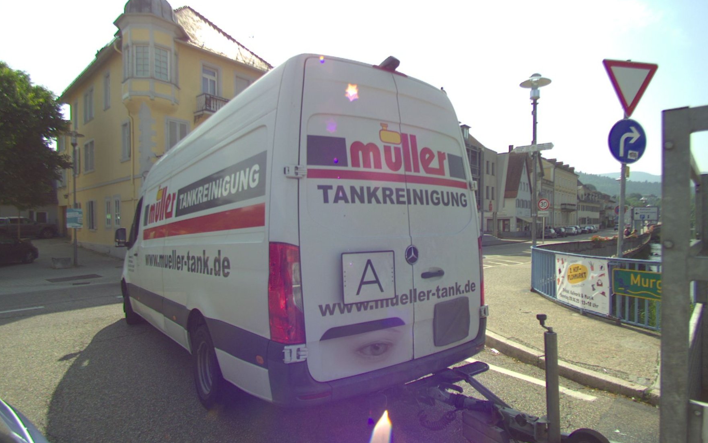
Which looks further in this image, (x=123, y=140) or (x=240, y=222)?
(x=123, y=140)

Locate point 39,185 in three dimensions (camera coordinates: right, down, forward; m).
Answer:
(-15.85, -1.77, 19.84)

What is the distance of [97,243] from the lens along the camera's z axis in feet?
76.7

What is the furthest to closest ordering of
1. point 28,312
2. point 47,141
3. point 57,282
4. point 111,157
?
point 47,141 > point 111,157 > point 57,282 > point 28,312

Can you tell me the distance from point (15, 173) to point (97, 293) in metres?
13.2

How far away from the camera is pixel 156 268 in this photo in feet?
15.3

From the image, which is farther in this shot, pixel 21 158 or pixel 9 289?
pixel 21 158

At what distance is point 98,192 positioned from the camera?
23.2 metres

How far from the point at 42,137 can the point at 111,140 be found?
2975 mm

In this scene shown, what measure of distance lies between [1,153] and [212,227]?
72.6ft

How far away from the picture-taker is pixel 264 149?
2237 mm

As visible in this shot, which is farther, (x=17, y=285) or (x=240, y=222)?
(x=17, y=285)

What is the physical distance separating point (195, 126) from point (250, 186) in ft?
5.58

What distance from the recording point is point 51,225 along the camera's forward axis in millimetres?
33537

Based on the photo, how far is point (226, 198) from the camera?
3005mm

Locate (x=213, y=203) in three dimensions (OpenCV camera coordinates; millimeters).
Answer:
(-1127, -139, 3179)

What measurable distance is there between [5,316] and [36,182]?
16013 mm

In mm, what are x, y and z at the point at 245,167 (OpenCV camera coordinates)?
(-759, -365, 2772)

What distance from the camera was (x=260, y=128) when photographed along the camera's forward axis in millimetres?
2670

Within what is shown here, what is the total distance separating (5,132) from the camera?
60.0 ft

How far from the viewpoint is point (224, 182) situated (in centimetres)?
305

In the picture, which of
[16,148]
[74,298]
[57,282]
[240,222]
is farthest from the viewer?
[16,148]

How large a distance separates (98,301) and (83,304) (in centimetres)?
44
